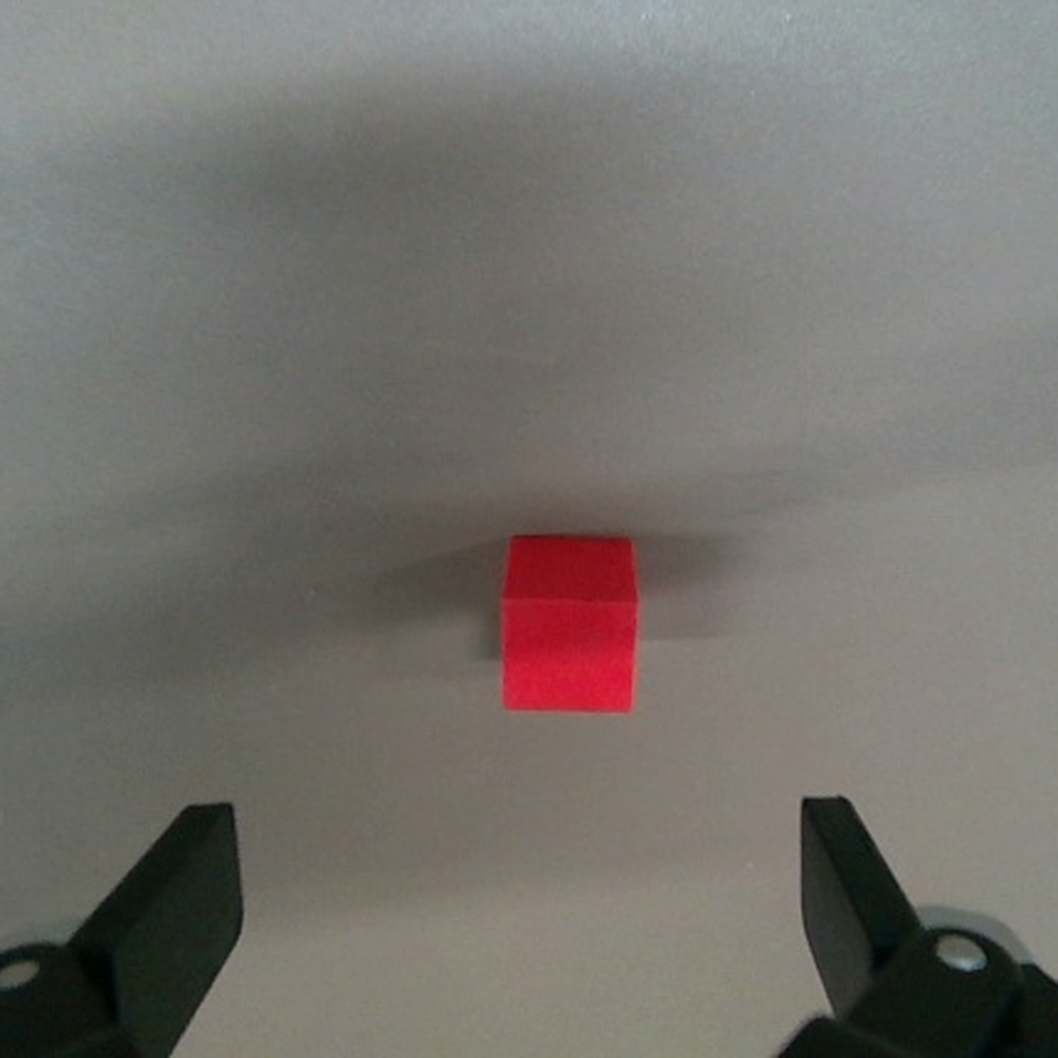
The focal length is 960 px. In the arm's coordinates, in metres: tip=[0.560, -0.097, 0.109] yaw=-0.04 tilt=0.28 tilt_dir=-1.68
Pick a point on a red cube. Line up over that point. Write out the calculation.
Red cube: pixel (568, 622)
Where the gripper would land: (547, 537)
Gap right in the image ≈ 0.006 m
Gap up in the image ≈ -0.012 m
Image right, in the arm's axes = (cos(yaw), sin(yaw)) = (cos(-0.04), sin(-0.04)) = (0.999, -0.040)
Image up, in the arm's axes = (-sin(yaw), cos(yaw)) = (0.040, 0.999)
Move = gap right × image right + gap up × image up = 0.006 × (0.999, -0.040) + (-0.012) × (0.040, 0.999) = (0.006, -0.012) m
New position = tip + move = (0.560, -0.097) + (0.006, -0.012) = (0.566, -0.109) m
Distance to move = √(0.006² + (-0.012)²) = 0.013 m
Lined up before the move (within 0.02 m)? 0.013 < 0.02, so yes
